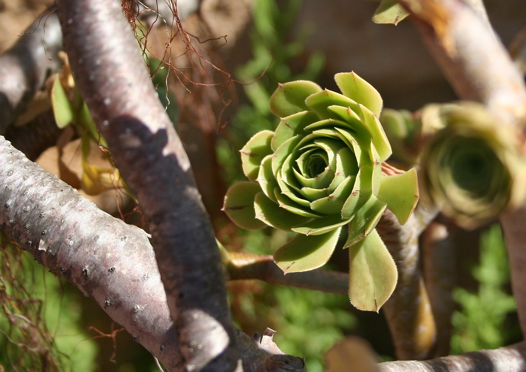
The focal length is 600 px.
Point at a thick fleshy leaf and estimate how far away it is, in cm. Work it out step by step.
Pixel: (371, 273)
Opposite edges: (370, 310), (373, 230)
Size in pixels = √((373 − 370)² + (310 − 230)²) = 80 px
True size ≈ 3.9 cm
Distance = focal length × true size ÷ size in pixels = 600 × 3.9 ÷ 80 = 29.2 cm
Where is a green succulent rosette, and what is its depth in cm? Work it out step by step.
Pixel: (326, 184)
Opposite edges: (297, 82), (360, 308)
Size in pixels = √((360 − 297)² + (308 − 82)²) = 235 px
True size ≈ 11.5 cm
Distance = focal length × true size ÷ size in pixels = 600 × 11.5 ÷ 235 = 29.4 cm
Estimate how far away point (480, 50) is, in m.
0.208
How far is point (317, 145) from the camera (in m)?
0.295
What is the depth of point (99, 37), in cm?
23.7
